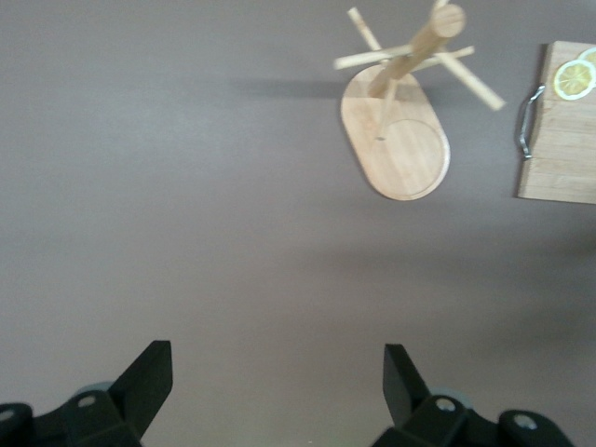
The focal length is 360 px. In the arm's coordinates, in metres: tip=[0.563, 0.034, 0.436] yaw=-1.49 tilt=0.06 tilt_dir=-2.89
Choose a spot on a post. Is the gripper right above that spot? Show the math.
Post: pixel (445, 23)
Going straight down, the gripper lands at: (292, 226)
Error right in the image ≈ 0.130 m
Error up in the image ≈ 0.200 m
Image right, in the arm's axes = (cos(yaw), sin(yaw)) = (cos(-1.49), sin(-1.49)) = (0.081, -0.997)
Image up, in the arm's axes = (-sin(yaw), cos(yaw)) = (0.997, 0.081)
Move = error right × image right + error up × image up = 0.130 × (0.081, -0.997) + 0.200 × (0.997, 0.081) = (0.210, -0.113) m
Target = tip + move = (0.563, 0.034) + (0.210, -0.113) = (0.773, -0.079) m
Distance to move = √(0.210² + (-0.113)²) = 0.238 m
Lined up (within 0.02 m)? 0.238 ≥ 0.02, so no
